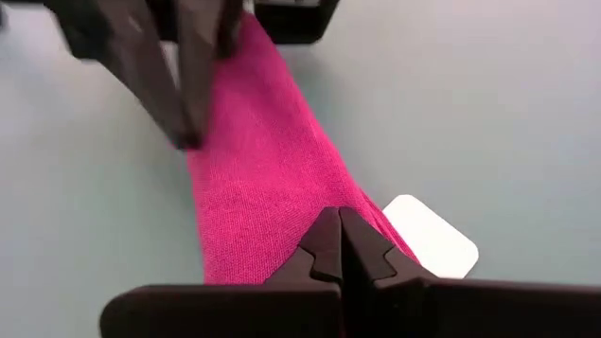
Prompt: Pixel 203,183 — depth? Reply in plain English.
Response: About 12.1 centimetres.

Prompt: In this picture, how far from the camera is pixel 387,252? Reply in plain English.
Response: Its depth is about 7.1 centimetres.

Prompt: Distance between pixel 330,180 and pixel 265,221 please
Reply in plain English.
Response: approx 2.9 centimetres

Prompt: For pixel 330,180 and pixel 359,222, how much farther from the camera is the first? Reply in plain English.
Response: 2.9 centimetres, approximately.

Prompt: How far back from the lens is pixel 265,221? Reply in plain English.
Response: Approximately 11.2 centimetres.

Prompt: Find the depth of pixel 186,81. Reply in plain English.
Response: Estimated at 10.8 centimetres.

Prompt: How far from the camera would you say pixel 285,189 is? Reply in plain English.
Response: Roughly 12.0 centimetres.

